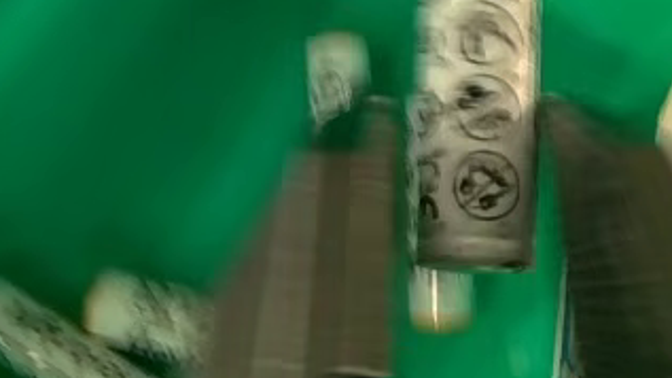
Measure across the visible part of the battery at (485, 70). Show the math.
True size ≈ 1.4 cm
Edges: (417, 69), (538, 72)
Size in the image = √((538 − 417)² + (72 − 69)²) = 121 px
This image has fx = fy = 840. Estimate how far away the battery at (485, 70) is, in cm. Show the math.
Distance from the camera = focal length × true size / size in the image = 840 × 1.4 / 121 = 9.7 cm
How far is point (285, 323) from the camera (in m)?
0.06
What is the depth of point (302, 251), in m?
0.07
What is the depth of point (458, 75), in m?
0.10
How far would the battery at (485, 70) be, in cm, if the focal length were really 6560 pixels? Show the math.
Distance from the camera = focal length × true size / size in the image = 6560 × 1.4 / 121 = 75.9 cm
